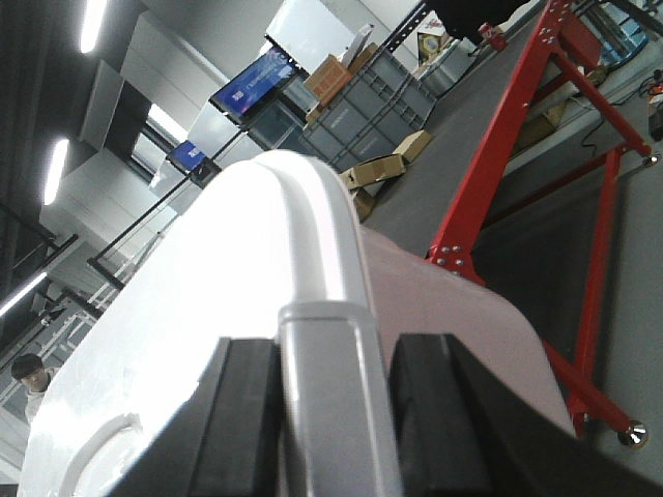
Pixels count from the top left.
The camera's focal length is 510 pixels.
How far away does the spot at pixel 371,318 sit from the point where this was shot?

~10.4 centimeters

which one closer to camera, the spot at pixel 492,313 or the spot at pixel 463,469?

The spot at pixel 463,469

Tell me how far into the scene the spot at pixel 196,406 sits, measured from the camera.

~8.3 centimeters

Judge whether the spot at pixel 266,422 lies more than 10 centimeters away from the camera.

No

